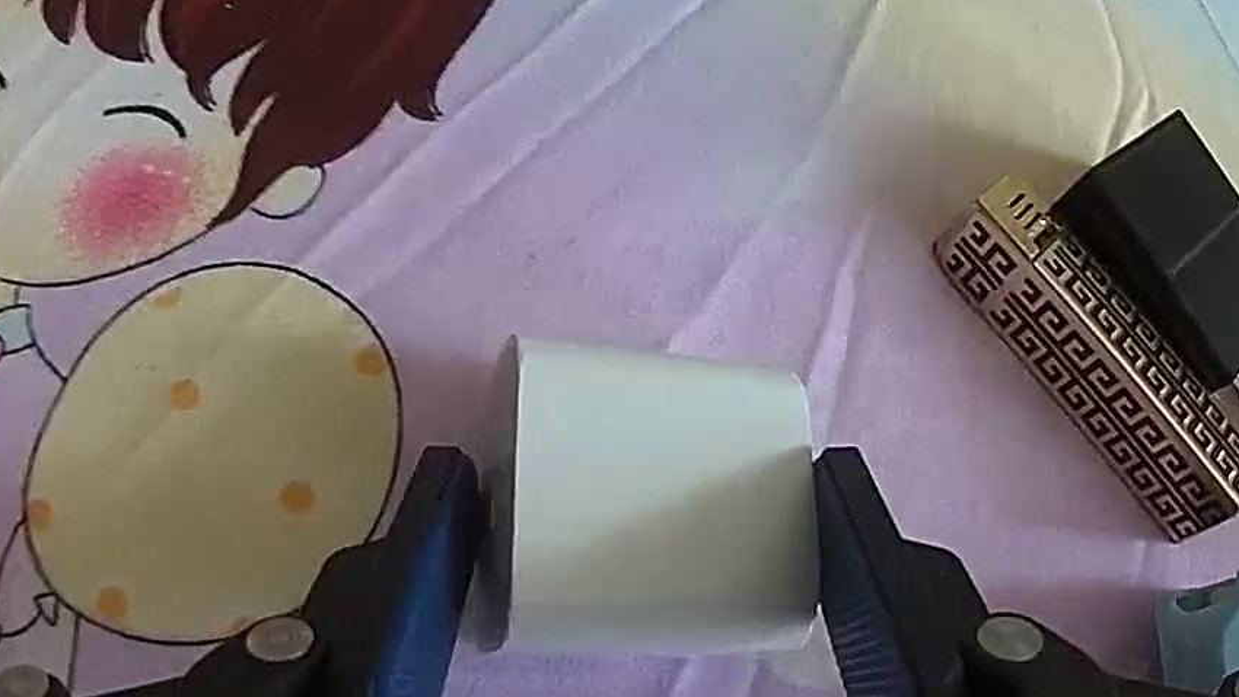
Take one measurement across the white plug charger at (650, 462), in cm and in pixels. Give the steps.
Real span ≈ 3.9 cm
Opposite edges: (638, 652), (657, 357)
Span in the image = sqrt((657 - 638)^2 + (652 - 357)^2) = 296 px
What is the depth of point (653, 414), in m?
0.11
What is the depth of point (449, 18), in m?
0.17
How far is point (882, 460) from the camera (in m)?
0.14
